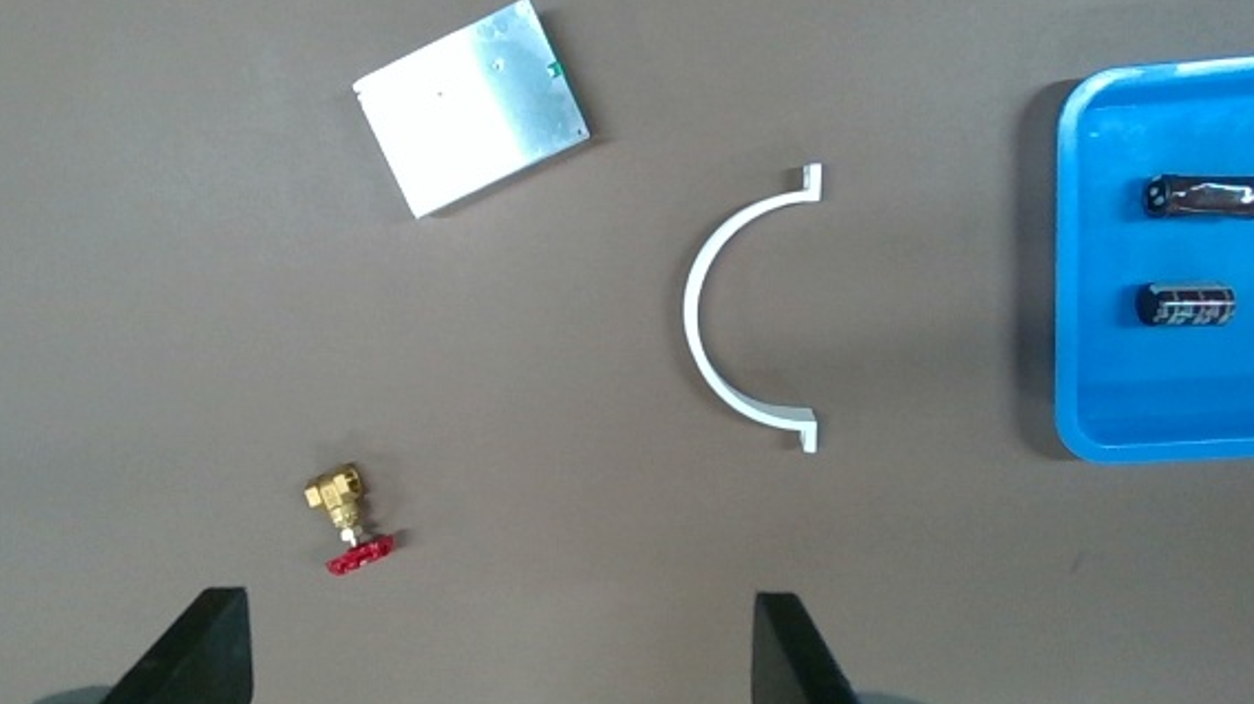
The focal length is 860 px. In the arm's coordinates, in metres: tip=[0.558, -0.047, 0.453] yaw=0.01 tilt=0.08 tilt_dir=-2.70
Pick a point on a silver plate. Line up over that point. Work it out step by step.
Silver plate: at (475, 107)
Going straight down, the gripper lands at: (585, 325)
Error right in the picture ≈ -0.068 m
Error up in the picture ≈ 0.152 m
Picture right, in the arm's axes = (cos(yaw), sin(yaw)) = (cos(0.01), sin(0.01)) = (1.000, 0.010)
Picture up, in the arm's axes = (-sin(yaw), cos(yaw)) = (-0.010, 1.000)
Move = error right × picture right + error up × picture up = -0.068 × (1.000, 0.010) + 0.152 × (-0.010, 1.000) = (-0.070, 0.151) m
Target = tip + move = (0.558, -0.047) + (-0.070, 0.151) = (0.488, 0.104) m
Distance to move = √((-0.070)² + 0.151²) = 0.166 m
Already lined up (within 0.02 m)? 0.166 ≥ 0.02, so no
